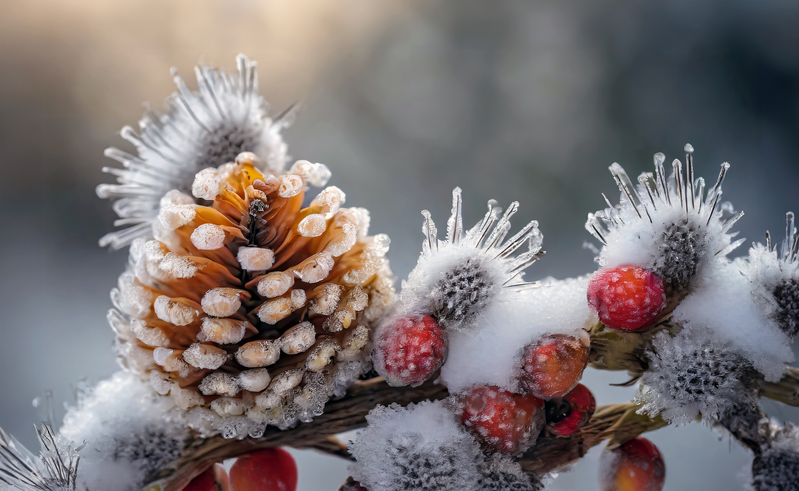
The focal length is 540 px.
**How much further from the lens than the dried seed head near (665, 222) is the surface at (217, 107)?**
approximately 2.4 centimetres

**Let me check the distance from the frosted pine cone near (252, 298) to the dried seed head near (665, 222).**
approximately 5.8 centimetres

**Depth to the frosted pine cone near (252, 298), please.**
approximately 7.6 centimetres

